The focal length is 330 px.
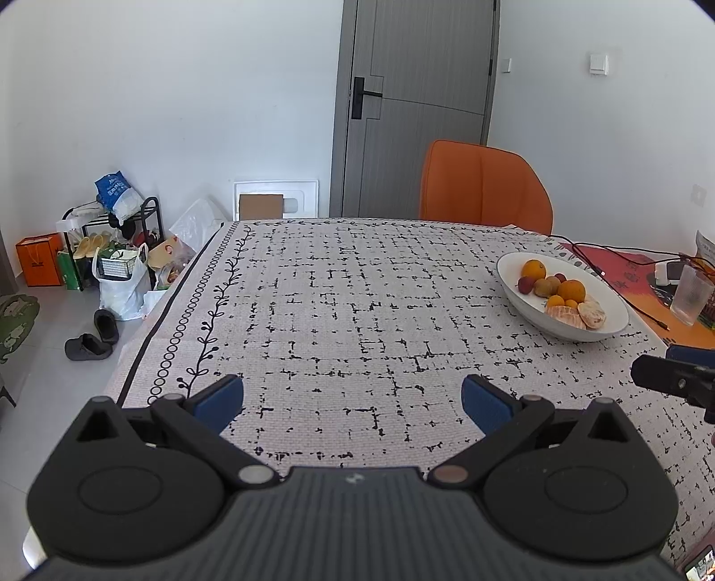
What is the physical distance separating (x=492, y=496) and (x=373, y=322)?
0.305 metres

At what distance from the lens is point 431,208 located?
81.1 centimetres

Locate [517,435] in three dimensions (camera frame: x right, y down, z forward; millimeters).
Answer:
(40, 34, 70)

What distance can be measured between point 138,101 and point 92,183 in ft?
1.892

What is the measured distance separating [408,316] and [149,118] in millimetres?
1845

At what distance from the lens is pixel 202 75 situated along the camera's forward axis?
1.310 metres

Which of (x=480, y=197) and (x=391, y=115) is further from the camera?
(x=391, y=115)

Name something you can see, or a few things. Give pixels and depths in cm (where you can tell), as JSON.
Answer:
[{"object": "glass", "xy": [690, 295]}, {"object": "floor", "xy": [80, 309], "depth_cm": 145.1}]

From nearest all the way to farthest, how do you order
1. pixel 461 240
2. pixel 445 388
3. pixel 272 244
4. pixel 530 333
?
pixel 445 388 < pixel 530 333 < pixel 272 244 < pixel 461 240

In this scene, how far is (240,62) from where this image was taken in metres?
1.314

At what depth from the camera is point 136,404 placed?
225 millimetres

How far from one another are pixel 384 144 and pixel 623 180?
1.220 meters

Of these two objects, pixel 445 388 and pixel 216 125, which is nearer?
pixel 445 388

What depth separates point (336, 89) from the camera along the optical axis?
4.807 feet

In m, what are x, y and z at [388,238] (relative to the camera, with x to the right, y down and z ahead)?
(0.056, -0.100, 0.548)

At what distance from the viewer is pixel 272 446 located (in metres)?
0.213

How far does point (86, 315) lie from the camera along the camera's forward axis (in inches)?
55.83

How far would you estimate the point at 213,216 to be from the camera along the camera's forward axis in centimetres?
154.2
